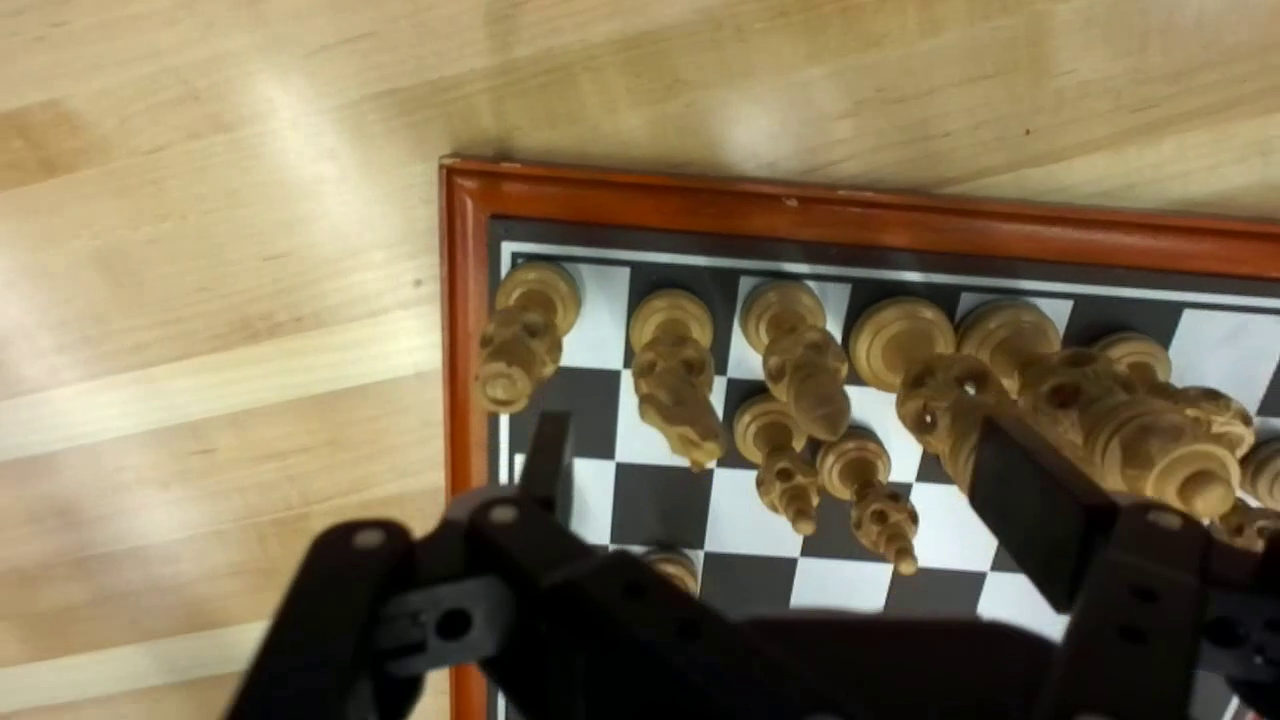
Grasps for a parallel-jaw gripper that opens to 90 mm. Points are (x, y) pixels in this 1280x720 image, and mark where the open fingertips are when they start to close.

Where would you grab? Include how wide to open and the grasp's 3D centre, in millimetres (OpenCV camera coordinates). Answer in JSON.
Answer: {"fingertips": [[845, 566], [909, 448]], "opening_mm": 50, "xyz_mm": [80, 51, 252]}

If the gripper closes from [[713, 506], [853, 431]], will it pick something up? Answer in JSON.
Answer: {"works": true}

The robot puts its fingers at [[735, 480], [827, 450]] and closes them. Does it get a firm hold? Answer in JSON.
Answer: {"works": true}

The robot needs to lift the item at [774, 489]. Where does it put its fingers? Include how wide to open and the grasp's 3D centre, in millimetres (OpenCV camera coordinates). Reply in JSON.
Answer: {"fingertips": [[724, 505], [838, 429]], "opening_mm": 48, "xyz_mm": [47, 36, 249]}

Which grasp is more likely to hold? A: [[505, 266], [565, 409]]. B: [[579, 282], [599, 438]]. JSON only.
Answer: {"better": "A", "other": "slips"}

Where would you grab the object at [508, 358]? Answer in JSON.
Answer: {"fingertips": [[453, 327], [594, 354]]}

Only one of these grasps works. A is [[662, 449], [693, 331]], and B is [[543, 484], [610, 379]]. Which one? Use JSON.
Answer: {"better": "A", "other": "finger_hits_object"}

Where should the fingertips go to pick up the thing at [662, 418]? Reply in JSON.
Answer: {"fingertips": [[649, 451], [705, 325]]}

